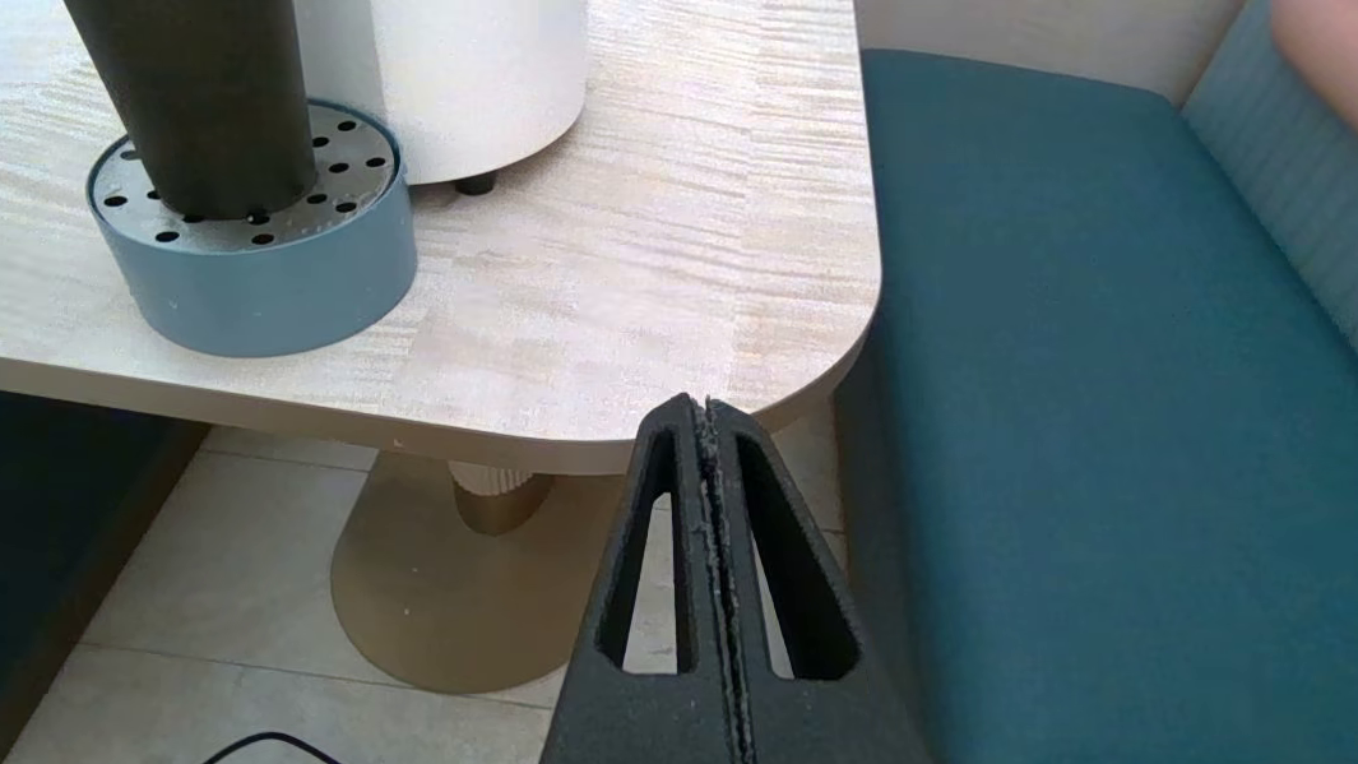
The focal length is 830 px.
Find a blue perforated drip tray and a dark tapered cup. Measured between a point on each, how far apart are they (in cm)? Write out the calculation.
Blue perforated drip tray: at (277, 287), depth ≈ 30.8 cm
Dark tapered cup: at (191, 102), depth ≈ 27.8 cm
Difference in the image plane ≈ 5.9 cm
Depth difference = 30.8 - 27.8 = 3.0 cm
Total distance = √(difference in the image plane² + depth difference²) = √(5.9² + 3.0²) = 6.6 cm
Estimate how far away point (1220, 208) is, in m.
0.985
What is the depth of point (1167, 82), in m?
1.286
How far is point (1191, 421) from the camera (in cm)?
75.5
